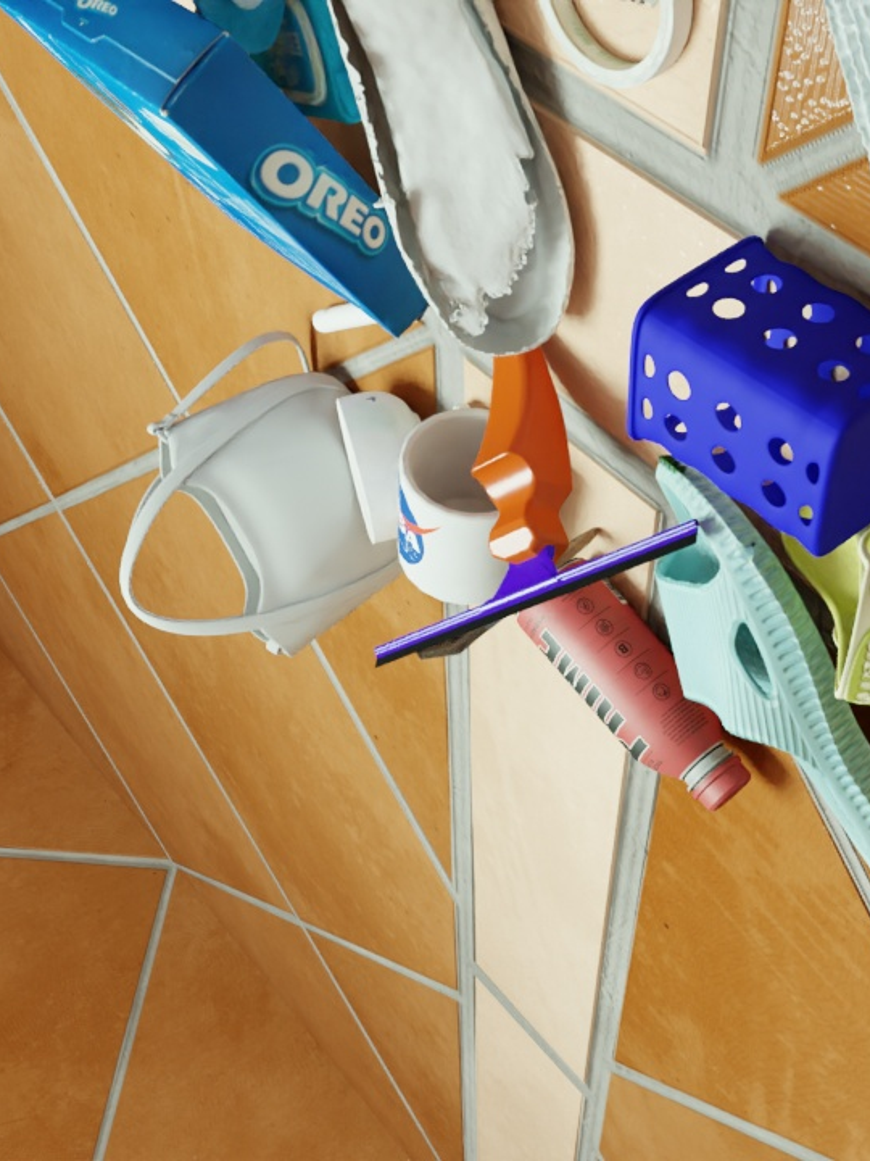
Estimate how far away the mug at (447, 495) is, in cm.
95.4
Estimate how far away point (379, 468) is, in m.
1.003
